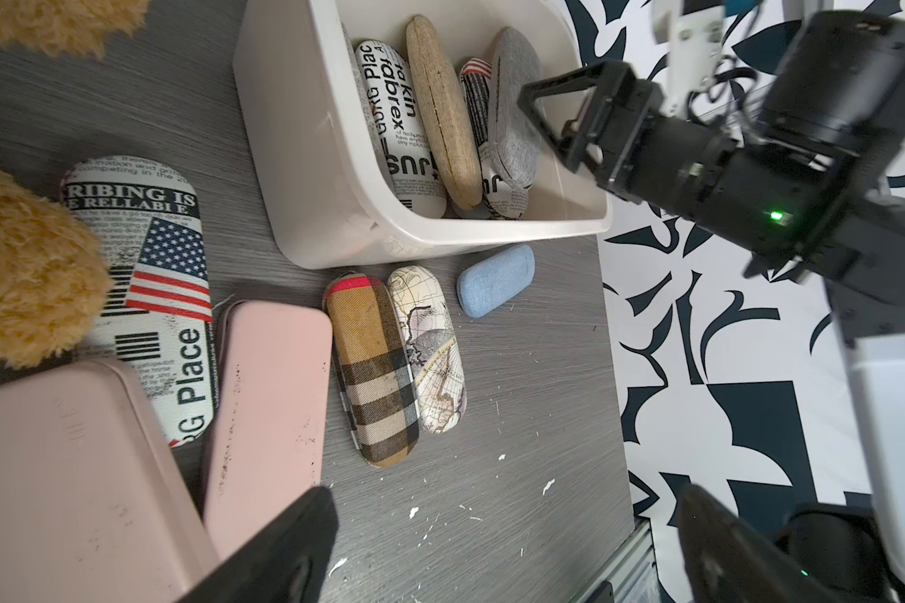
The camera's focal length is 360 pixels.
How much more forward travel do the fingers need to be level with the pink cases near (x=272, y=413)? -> Roughly 4.9 inches.
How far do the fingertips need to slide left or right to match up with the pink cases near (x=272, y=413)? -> That's 6.0 inches to the left.
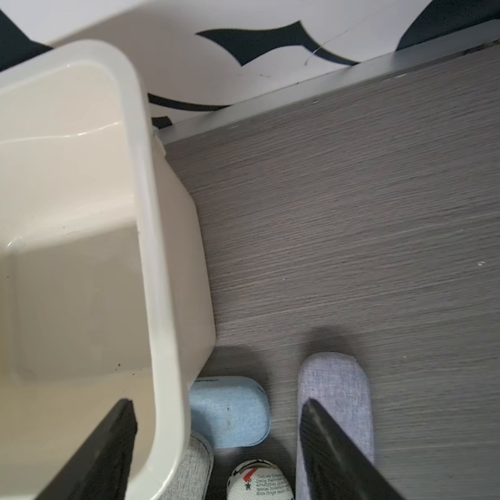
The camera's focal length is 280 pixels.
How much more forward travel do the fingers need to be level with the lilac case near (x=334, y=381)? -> Roughly 4.3 inches.
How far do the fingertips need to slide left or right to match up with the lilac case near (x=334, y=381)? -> That's 3.6 inches to the right.
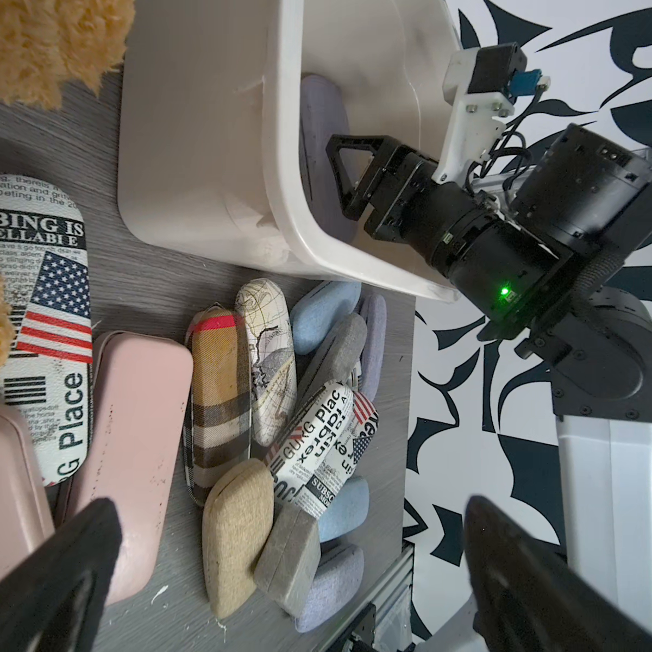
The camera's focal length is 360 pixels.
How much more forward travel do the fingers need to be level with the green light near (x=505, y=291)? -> Roughly 6.5 inches.
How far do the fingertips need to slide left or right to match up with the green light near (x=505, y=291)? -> That's 6.0 inches to the right.
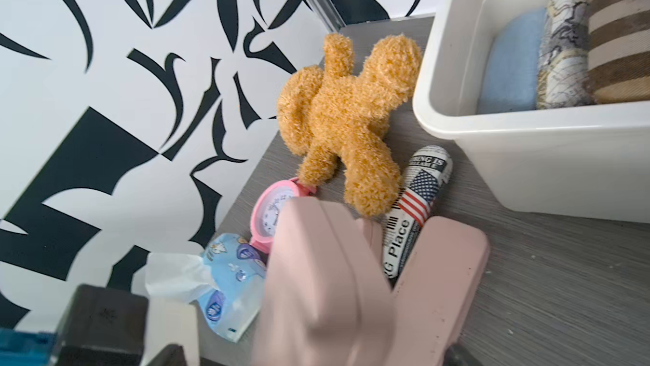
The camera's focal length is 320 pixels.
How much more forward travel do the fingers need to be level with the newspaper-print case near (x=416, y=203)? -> Roughly 10.2 inches.
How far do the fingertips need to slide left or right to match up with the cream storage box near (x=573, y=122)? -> That's 5.5 inches to the right.
